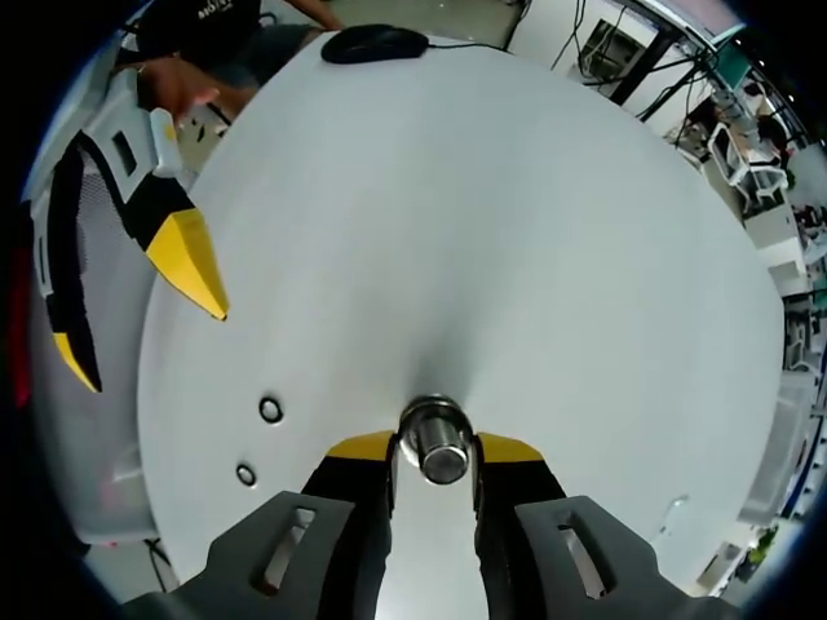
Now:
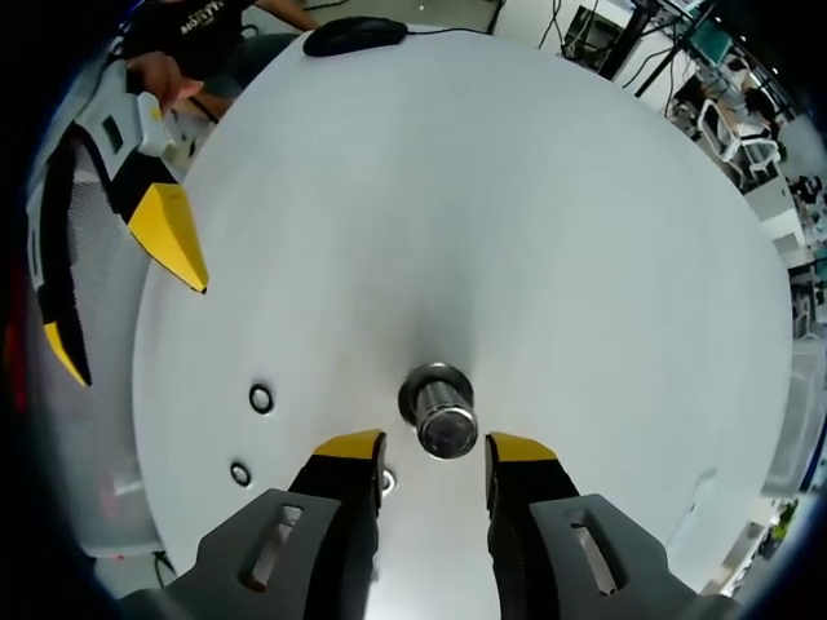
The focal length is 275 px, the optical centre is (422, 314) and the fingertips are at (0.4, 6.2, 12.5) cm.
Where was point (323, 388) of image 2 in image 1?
[330, 403]
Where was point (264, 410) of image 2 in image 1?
[273, 420]
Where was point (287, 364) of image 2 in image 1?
[296, 381]
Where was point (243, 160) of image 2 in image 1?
[256, 173]
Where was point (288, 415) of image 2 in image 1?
[296, 424]
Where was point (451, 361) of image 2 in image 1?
[450, 391]
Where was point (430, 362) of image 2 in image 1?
[431, 392]
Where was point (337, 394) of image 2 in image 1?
[343, 409]
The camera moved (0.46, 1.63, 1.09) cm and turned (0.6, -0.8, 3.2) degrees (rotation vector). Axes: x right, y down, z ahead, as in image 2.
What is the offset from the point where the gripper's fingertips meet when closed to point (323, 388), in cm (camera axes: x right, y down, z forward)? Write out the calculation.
In image 1: (330, 403)
Lens distortion: too large to triangulate
Estimated depth ~ 13.7 cm
Right of the camera ~ -5.3 cm
Down from the camera ~ 3.9 cm
From the fingertips = (right, down, depth) - fingertips = (-5.3, 3.9, 13.7) - (0.4, 6.2, 12.5) = (-5.7, -2.3, 1.2) cm
If I closed now, would that point be between the fingertips? no
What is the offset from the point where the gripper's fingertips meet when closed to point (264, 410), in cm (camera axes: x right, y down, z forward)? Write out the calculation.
In image 1: (273, 420)
Lens distortion: too large to triangulate
Estimated depth ~ 13.5 cm
Right of the camera ~ -9.3 cm
Down from the camera ~ 5.6 cm
From the fingertips = (right, down, depth) - fingertips = (-9.3, 5.6, 13.5) - (0.4, 6.2, 12.5) = (-9.7, -0.6, 1.0) cm
If I closed now, would that point be between the fingertips? no
